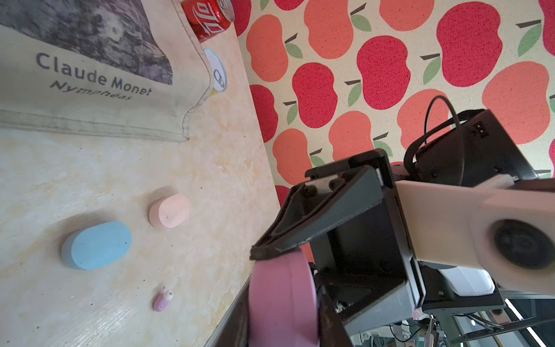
<question>If I'm looking through this camera, how far away is the point at (366, 205)?
A. 0.069 meters B. 0.133 meters</question>
<answer>B.</answer>
<question>Report the depth value at the point at (216, 240).
A. 0.695 meters B. 0.444 meters</question>
<answer>B.</answer>
<question>Can you tell me which is farther away, the point at (488, 175) or the lilac case at (280, 313)?
A. the lilac case at (280, 313) B. the point at (488, 175)</question>
<answer>B.</answer>
<question>Quick one: the point at (213, 208) or the point at (526, 59), which is farther out from the camera?
A. the point at (526, 59) B. the point at (213, 208)</question>
<answer>A.</answer>
